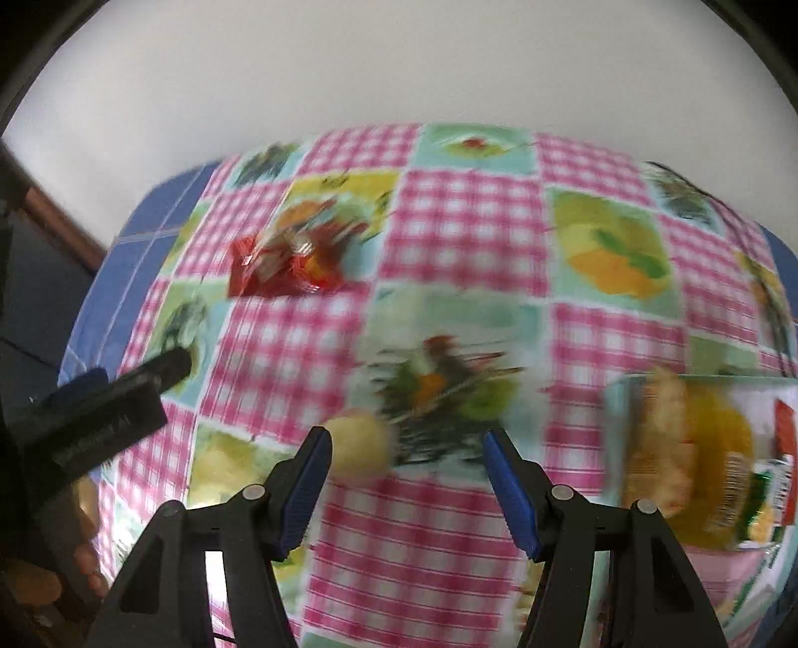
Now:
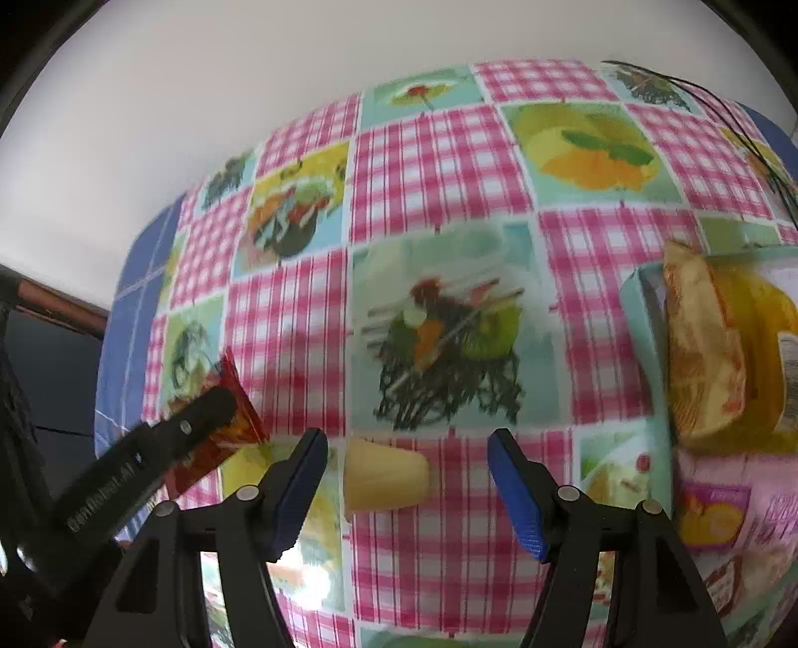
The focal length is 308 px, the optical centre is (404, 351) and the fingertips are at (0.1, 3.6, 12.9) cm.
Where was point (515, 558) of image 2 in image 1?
[463, 592]
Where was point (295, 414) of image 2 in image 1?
[287, 423]
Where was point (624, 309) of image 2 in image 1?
[604, 405]
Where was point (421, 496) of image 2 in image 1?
[390, 525]
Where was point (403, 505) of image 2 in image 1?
[372, 529]
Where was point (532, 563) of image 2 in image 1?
[476, 598]
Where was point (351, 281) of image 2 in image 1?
[371, 315]
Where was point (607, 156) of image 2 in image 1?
[627, 262]
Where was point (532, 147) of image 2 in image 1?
[565, 236]
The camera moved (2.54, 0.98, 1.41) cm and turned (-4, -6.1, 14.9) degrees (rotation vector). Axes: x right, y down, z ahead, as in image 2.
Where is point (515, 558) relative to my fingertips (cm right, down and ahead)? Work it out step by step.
Match in image 1: (463, 592)
Lens distortion: too large to triangulate
Estimated depth ≈ 12.4 cm
Right of the camera ≈ 5.7 cm
Down from the camera ≈ 10.6 cm
Offset = (right, down, depth) - fingertips = (5.7, 10.6, 12.4) - (0.1, 3.6, 12.9) = (5.6, 7.0, -0.5) cm
If I closed now, would that point be between the fingertips? no
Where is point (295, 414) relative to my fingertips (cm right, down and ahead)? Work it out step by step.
Match in image 1: (287, 423)
Lens distortion: small
Corrected for the turn = (287, 423) rotated by (4, 6.1, -14.9) degrees = (343, 421)
Shift in x = 343 - 295 = 48 px
Pixels from centre = 343 - 404 = -61 px
Depth = (focal length · move right - pixels from centre · move ahead) / shift = (308 · 2.54 - (-61) · 1.41) / 48 = (782.32 - (-86.01)) / 48 = 868.33 / 48 = 18.1 cm
Right of the camera ≈ -6.8 cm
Down from the camera ≈ 3.9 cm
Offset = (right, down, depth) - fingertips = (-6.8, 3.9, 18.1) - (0.1, 3.6, 12.9) = (-6.9, 0.3, 5.2) cm
If I closed now, would that point be between the fingertips? no
